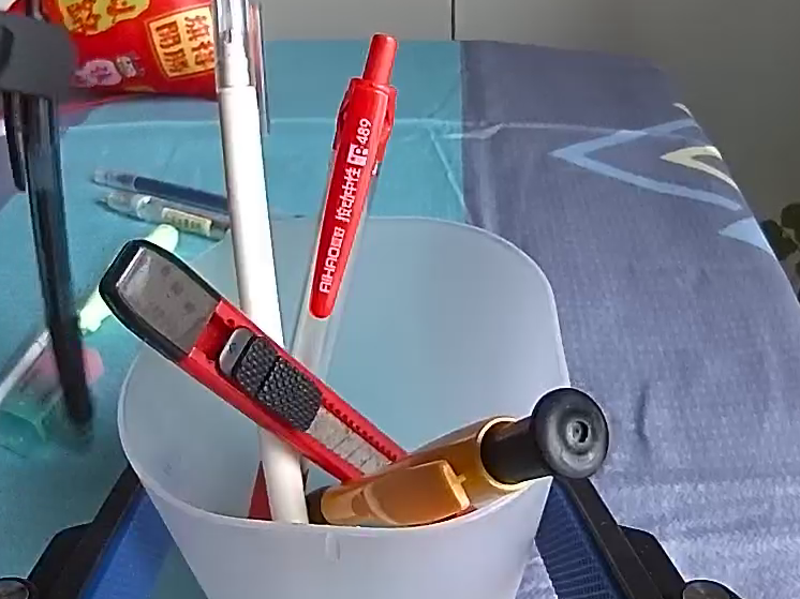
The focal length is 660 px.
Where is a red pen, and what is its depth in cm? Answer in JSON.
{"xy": [369, 104], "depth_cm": 11.1}
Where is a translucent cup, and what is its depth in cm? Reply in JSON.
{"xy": [357, 593], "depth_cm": 9.0}
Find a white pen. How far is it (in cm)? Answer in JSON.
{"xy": [238, 104], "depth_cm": 11.8}
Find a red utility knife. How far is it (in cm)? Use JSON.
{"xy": [148, 288], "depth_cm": 9.5}
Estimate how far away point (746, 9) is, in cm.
60.7
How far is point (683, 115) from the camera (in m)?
0.385
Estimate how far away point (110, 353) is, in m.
0.238
